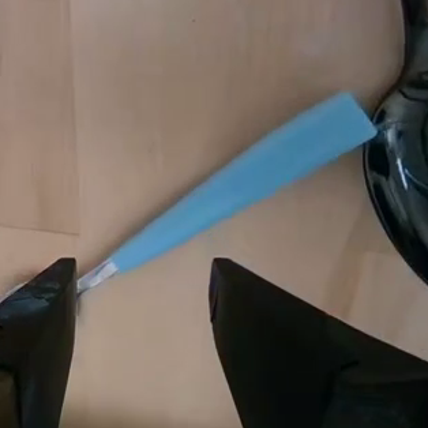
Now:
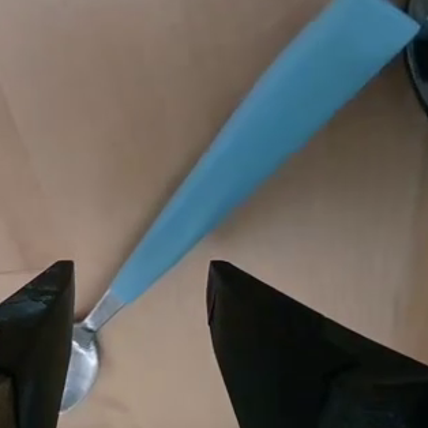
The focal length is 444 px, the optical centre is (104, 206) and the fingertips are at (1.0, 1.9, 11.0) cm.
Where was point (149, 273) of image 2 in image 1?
[146, 252]
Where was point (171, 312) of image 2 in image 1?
[157, 285]
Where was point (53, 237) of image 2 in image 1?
[72, 207]
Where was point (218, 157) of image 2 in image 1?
[225, 178]
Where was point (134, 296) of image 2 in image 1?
[128, 267]
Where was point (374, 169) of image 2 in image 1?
[324, 216]
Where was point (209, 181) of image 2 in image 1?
[213, 193]
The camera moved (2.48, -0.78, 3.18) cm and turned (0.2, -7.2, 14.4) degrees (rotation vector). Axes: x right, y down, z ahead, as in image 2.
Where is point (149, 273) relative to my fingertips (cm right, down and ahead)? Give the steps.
Same point in image 1: (146, 252)
Lens distortion: small
With the camera's turn undone = (146, 252) rotated by (-0.2, 7.2, -14.4) degrees = (213, 235)
Parallax in x = 213 - 149 = 64 px
Pixels from centre = 213 - 104 = 109 px
Depth = (focal length * move right - pixels from centre * move ahead) / parallax = (444 * 2.48 - 109 * 3.18) / 64 = (1101.12 - 346.62) / 64 = 754.5 / 64 = 11.8 cm
Right of the camera = (x - centre x) * depth / focal length = (149 - 104) * 11.8 / 444 = 1.2 cm
Down from the camera = (y - centre y) * depth / focal length = (273 - 206) * 11.8 / 444 = 1.8 cm
Offset = (right, down, depth) - fingertips = (1.2, 1.8, 11.8) - (1.0, 1.9, 11.0) = (0.2, -0.1, 0.8) cm
Would the fingertips close on that exact spot? maybe
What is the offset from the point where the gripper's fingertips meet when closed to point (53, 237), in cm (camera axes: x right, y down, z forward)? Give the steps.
Same point in image 1: (72, 207)
Lens distortion: small
With the camera's turn undone = (72, 207) rotated by (-0.2, 7.2, -14.4) degrees = (129, 209)
Parallax in x = 129 - 53 = 76 px
Pixels from centre = 129 - 104 = 25 px
Depth = (focal length * move right - pixels from centre * move ahead) / parallax = (444 * 2.48 - 25 * 3.18) / 76 = (1101.12 - 79.5) / 76 = 1021.62 / 76 = 13.4 cm
Right of the camera = (x - centre x) * depth / focal length = (53 - 104) * 13.4 / 444 = -1.5 cm
Down from the camera = (y - centre y) * depth / focal length = (237 - 206) * 13.4 / 444 = 0.9 cm
Offset = (right, down, depth) - fingertips = (-1.5, 0.9, 13.4) - (1.0, 1.9, 11.0) = (-2.5, -1.0, 2.4) cm
Would the fingertips close on that exact spot? no
